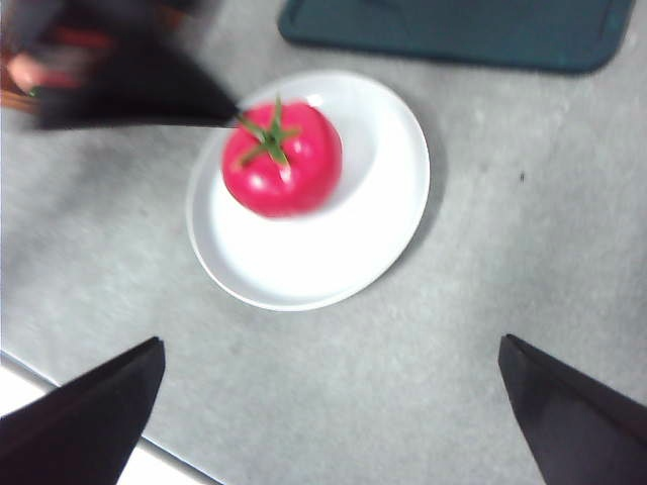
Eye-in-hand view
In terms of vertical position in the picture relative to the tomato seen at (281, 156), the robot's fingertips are further down.
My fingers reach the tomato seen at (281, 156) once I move 3.2cm to the left, 1.8cm up and 18.6cm forward.
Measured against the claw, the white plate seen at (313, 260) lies left.
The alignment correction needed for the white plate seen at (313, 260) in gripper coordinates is 1.3cm to the left and 5.8cm down.
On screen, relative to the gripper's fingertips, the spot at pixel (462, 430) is lower.
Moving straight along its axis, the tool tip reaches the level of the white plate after 19.4cm.
